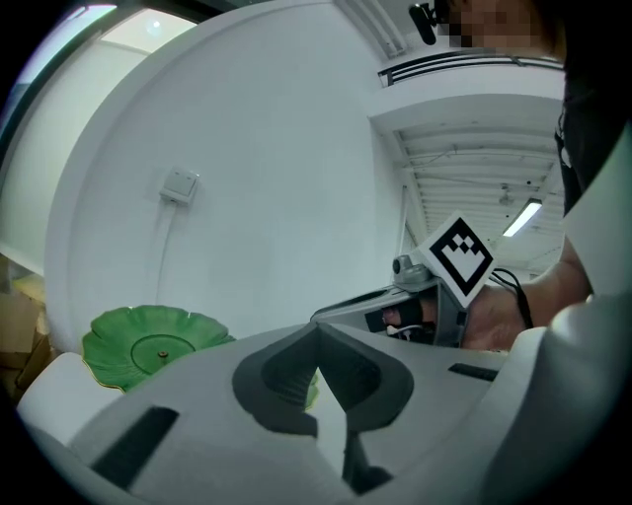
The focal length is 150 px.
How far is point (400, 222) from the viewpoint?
1738mm

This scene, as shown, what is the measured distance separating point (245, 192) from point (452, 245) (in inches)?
20.78

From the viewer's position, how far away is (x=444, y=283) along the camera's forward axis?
9.2 centimetres

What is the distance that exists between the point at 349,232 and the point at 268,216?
0.531 meters

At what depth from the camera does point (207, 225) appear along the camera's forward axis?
0.383 m

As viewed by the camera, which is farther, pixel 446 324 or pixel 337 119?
pixel 337 119

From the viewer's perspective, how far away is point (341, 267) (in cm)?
87.2

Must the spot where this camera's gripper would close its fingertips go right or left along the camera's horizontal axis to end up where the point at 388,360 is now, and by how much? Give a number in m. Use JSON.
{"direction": "right", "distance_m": 0.024}

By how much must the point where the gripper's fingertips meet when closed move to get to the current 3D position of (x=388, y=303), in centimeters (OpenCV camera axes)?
(5.4, -0.8, 0.5)

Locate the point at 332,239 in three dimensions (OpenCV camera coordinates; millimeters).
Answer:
(89, -59, 785)

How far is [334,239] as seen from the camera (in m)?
0.796

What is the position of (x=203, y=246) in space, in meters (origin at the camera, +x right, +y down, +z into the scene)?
(-0.330, -0.012, 0.382)

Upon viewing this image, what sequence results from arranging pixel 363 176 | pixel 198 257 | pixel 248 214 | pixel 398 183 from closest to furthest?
1. pixel 198 257
2. pixel 248 214
3. pixel 363 176
4. pixel 398 183

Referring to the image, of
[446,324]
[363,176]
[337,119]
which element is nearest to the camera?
[446,324]

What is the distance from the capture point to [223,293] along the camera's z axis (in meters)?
0.431

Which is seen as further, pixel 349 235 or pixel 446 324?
pixel 349 235

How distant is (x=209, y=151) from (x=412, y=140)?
1.893 m

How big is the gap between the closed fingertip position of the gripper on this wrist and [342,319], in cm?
2.7

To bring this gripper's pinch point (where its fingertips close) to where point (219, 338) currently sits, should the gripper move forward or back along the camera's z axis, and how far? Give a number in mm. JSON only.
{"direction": "forward", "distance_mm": 48}

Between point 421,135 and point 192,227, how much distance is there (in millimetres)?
2040

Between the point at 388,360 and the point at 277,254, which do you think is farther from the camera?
the point at 277,254

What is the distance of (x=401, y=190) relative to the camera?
5.700 feet

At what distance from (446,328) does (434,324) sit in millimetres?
11

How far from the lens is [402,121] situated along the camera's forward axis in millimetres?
886

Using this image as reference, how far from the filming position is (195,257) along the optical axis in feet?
1.198

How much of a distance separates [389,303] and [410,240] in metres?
3.604

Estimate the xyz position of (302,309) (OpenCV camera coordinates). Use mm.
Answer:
(-61, 283, 683)
